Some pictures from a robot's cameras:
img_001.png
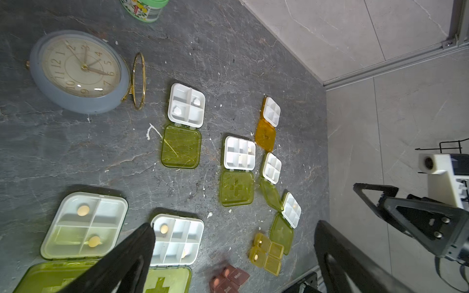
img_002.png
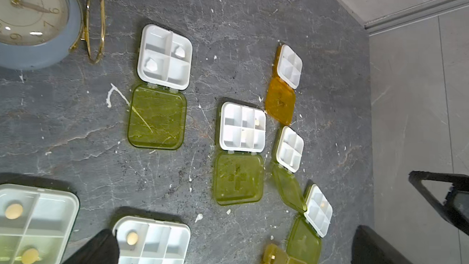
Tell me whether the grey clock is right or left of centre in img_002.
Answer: left
